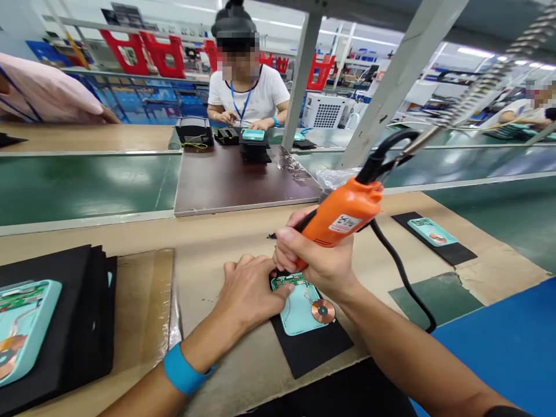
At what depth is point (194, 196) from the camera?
167.5cm

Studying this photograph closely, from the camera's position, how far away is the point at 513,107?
83.98 inches

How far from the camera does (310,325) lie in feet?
0.862

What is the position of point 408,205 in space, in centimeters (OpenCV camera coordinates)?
(42.2, -1.4, 57.4)

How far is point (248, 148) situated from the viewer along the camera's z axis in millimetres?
667

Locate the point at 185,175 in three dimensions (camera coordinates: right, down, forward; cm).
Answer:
(-77.3, -36.7, 156.7)

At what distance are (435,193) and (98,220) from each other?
1.023m

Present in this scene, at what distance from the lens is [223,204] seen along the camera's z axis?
6.746ft

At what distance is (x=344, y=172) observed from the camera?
458 millimetres

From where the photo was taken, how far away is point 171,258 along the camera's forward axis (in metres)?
0.348

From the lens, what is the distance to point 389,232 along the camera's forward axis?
1.536ft

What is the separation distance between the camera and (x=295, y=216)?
193 millimetres

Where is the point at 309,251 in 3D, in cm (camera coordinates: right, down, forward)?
(3.0, 5.3, 16.7)
